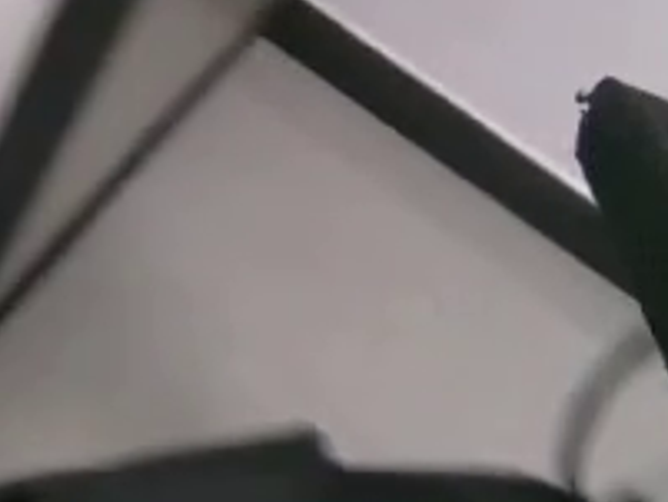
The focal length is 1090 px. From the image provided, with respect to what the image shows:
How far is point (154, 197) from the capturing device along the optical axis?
109.5 centimetres

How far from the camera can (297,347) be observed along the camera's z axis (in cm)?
110.8

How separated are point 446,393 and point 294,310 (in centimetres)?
18.5

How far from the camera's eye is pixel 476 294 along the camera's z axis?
1.295m

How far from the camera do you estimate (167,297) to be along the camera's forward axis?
104.7 cm

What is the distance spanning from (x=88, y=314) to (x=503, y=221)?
592 mm

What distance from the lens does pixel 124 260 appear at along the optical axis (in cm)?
103.4

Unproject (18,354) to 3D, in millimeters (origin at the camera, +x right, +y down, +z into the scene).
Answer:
(-275, 91, 920)

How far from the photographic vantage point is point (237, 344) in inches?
41.96

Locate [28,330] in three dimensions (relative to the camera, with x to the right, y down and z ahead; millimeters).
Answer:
(-271, 72, 937)

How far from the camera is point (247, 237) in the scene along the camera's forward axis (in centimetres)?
113.8

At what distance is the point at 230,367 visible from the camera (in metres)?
1.046

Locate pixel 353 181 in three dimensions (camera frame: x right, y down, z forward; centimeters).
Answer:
(1.5, -8.1, 127.5)

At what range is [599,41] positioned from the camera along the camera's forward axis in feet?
3.811
